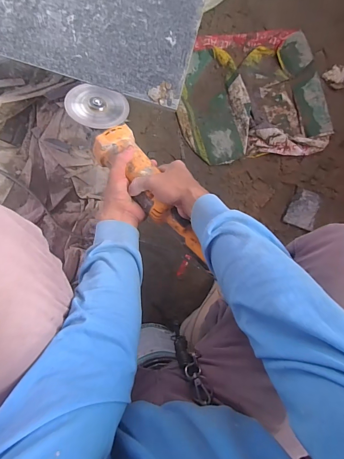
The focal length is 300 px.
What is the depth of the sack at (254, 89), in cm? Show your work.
Edge pixels: (176, 113), (329, 113)
Actual size ≈ 39.9 cm
Apparent size = 329 - 176 = 153 px
Distance from the camera = focal length × actual size / apparent size = 300 × 39.9 / 153 = 78.2 cm
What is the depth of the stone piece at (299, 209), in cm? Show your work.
Edge pixels: (309, 190), (295, 227)
Actual size ≈ 10.1 cm
Apparent size = √((309 - 295)² + (227 - 190)²) = 40 px
Distance from the camera = focal length × actual size / apparent size = 300 × 10.1 / 40 = 75.8 cm
